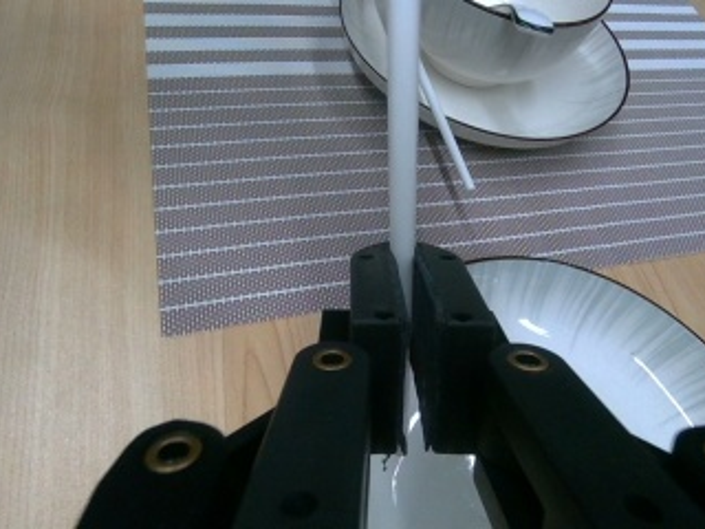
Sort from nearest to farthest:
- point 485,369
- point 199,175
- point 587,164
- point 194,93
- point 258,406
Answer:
point 485,369
point 258,406
point 199,175
point 194,93
point 587,164

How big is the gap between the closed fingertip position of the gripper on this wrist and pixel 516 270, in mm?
99

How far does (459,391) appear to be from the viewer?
78 mm

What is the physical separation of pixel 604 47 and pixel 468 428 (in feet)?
1.036

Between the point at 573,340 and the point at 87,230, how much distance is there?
217 millimetres

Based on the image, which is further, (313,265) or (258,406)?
(313,265)

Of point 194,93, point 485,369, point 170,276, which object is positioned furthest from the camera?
point 194,93

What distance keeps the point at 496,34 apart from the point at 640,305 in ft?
0.462

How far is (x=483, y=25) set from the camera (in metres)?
0.228

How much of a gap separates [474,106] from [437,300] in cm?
23.5

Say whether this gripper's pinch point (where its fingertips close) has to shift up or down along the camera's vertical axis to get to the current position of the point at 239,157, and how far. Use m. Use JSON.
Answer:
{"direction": "up", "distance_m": 0.061}

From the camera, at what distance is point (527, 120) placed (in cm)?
28.7

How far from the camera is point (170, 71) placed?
267mm

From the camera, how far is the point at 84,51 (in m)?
0.263

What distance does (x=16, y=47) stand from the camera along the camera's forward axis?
0.257 meters

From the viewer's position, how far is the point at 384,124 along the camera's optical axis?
0.275 m

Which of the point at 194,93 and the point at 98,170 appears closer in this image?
the point at 98,170

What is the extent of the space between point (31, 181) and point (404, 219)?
0.197 m

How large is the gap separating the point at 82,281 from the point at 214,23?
18.4 cm

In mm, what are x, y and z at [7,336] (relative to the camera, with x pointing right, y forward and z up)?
(-133, 183, -28)

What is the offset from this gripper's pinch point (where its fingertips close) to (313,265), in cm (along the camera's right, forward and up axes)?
(-2.7, 10.9, 0.6)

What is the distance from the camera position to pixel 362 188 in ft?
0.816

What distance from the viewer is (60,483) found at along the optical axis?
16.3 cm

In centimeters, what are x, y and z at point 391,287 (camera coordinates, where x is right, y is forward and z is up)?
(0.7, 8.8, -0.4)

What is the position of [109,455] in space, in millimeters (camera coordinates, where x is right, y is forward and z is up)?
(-86, 169, -68)

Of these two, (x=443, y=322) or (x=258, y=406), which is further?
(x=258, y=406)

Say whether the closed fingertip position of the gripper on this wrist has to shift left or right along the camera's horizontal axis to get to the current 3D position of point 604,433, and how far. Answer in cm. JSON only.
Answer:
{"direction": "right", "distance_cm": 2.1}
